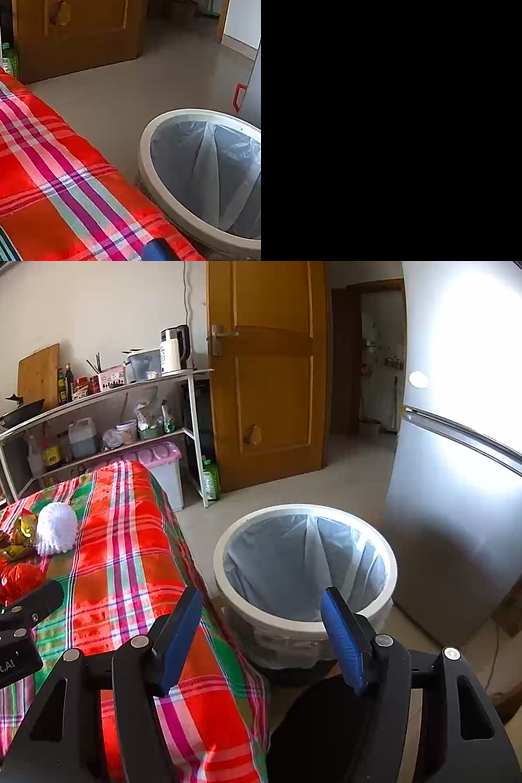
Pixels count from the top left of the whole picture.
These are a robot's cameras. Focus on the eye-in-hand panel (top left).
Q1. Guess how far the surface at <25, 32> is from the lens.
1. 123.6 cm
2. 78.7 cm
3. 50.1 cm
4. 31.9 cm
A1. 1. 123.6 cm

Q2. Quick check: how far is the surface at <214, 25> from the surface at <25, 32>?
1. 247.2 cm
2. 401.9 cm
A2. 1. 247.2 cm

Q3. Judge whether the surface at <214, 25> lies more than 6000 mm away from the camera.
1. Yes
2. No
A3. 2. No

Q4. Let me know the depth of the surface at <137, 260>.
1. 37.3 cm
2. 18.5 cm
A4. 2. 18.5 cm

